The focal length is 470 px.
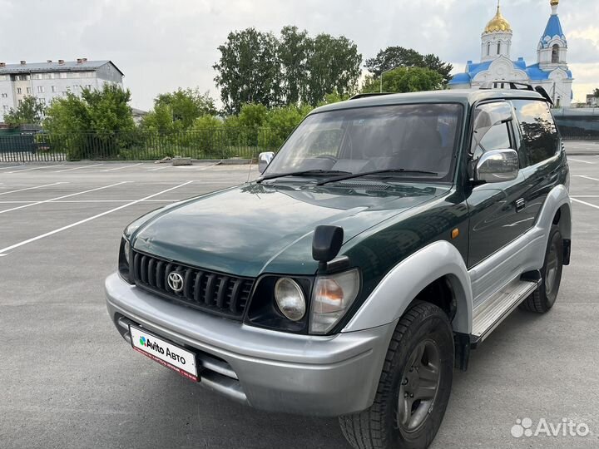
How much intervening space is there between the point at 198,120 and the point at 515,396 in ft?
94.5

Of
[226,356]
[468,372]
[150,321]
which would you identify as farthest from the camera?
[468,372]

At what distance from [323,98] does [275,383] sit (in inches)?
2241

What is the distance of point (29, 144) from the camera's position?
2925 cm

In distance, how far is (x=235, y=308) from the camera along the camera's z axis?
2061mm

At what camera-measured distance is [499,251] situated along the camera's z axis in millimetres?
3092

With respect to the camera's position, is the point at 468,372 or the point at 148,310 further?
the point at 468,372

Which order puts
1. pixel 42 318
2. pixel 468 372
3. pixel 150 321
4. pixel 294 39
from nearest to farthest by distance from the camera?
pixel 150 321 < pixel 468 372 < pixel 42 318 < pixel 294 39

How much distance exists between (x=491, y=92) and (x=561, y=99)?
86037mm

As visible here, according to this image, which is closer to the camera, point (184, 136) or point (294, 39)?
point (184, 136)

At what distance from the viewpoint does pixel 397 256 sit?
82.1 inches

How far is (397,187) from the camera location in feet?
9.22

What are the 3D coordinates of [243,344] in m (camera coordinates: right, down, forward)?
(-0.23, 0.50, 1.93)

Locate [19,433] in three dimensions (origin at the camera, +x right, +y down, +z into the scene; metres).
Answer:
(-1.58, 1.18, 2.64)

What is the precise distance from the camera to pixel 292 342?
6.20 feet

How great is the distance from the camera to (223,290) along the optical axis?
2090mm

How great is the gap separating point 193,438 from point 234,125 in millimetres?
30132

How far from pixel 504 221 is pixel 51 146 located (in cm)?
3079

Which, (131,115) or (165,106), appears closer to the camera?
(131,115)

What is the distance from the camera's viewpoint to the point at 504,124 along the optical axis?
11.4 ft

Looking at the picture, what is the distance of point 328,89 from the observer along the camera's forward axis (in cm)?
5647

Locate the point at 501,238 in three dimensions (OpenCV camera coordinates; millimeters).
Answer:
(1340, 91, 3107)

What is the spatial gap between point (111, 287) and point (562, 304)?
3971 mm
